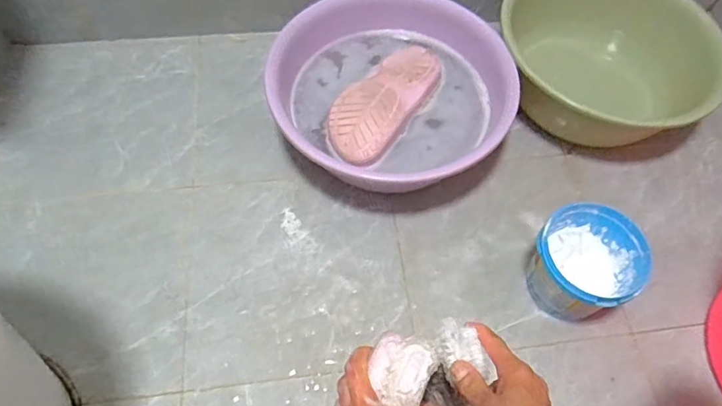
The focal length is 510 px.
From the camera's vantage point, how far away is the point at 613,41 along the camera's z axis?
865mm

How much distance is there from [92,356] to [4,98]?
470 mm

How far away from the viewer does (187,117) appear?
84.1 centimetres

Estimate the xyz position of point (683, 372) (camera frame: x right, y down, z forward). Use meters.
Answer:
(0.427, 0.225, 0.661)

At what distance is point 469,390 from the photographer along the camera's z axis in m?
0.411

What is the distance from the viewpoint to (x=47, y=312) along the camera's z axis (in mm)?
668

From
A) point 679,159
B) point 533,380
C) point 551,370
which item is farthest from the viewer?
point 679,159

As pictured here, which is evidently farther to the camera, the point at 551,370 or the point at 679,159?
the point at 679,159

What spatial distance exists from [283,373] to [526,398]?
0.364m

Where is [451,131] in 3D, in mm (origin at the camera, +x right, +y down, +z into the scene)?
(135, -108, 756)

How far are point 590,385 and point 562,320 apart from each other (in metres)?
0.087

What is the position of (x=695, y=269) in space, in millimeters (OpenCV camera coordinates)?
(487, 97, 725)

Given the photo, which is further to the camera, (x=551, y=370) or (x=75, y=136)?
(x=75, y=136)

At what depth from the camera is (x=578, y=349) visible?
0.668 m

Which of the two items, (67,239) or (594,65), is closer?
(67,239)

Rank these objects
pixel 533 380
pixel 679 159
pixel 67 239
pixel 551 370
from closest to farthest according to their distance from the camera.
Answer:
pixel 533 380
pixel 551 370
pixel 67 239
pixel 679 159

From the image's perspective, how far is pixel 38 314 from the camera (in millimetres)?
664

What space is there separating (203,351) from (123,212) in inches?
9.86

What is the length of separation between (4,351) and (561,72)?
902mm

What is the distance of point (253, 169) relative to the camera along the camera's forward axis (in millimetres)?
800

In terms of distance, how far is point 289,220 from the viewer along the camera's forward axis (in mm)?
754

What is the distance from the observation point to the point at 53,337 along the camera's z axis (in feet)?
2.157

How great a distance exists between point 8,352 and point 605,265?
0.679 metres
